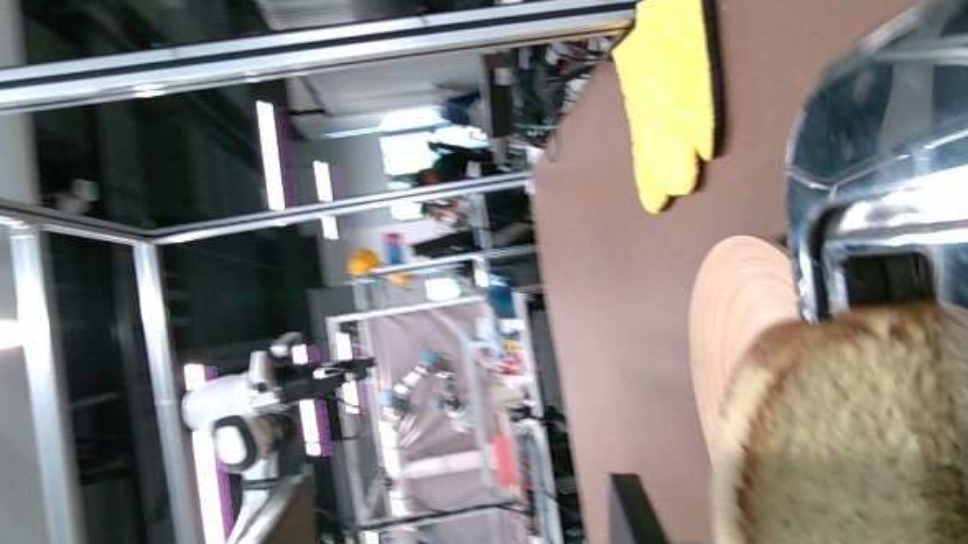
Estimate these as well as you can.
Question: What depth does the camera see the bread at (865, 465) at?
[A] 159mm
[B] 99mm
[C] 62mm
Answer: [A]

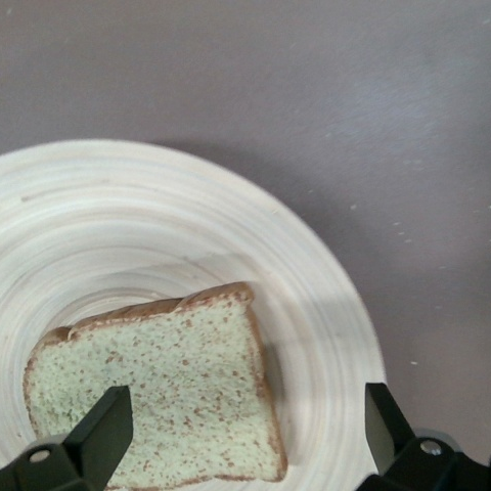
Question: What depth does the camera see the bread at (186, 353) at?
[A] 222mm
[B] 454mm
[C] 109mm
[D] 929mm
Answer: [A]

